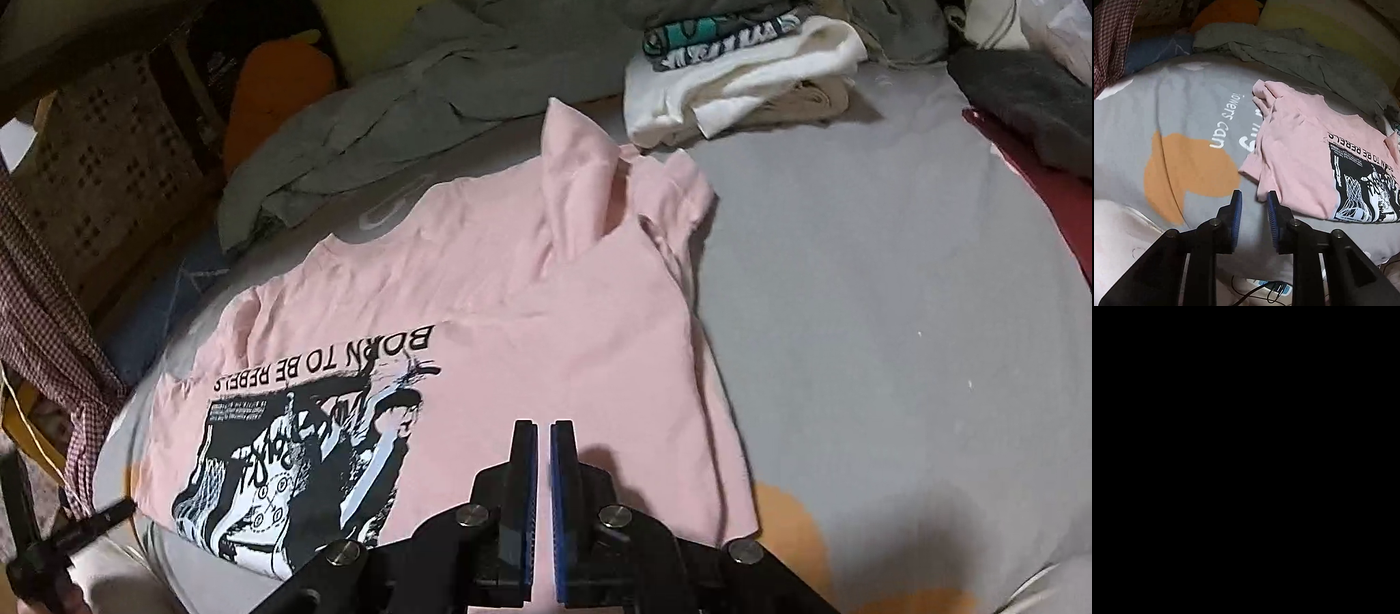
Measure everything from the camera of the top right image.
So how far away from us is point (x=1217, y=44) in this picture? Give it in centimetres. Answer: 52.2 cm
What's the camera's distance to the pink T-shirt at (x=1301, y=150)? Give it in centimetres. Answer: 17.8 cm
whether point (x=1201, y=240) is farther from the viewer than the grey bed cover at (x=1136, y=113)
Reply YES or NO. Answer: NO
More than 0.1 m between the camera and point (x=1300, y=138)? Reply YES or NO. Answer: YES
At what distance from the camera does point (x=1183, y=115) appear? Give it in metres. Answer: 0.190 m
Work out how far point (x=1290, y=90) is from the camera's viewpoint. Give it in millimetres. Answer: 287 mm
